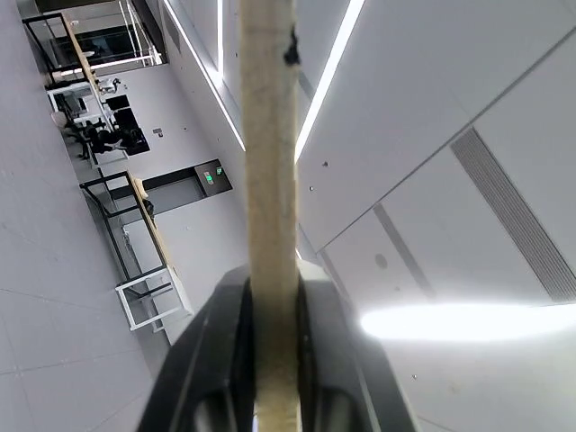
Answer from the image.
Point 476,187 lies at roughly 5.2ft from the camera.
The crossbar @ 270,180 lies at roughly 0.2ft from the camera.
Point 536,93 is at a depth of 4.0ft.
Measured from the camera, point 499,184 is 4.9ft away.
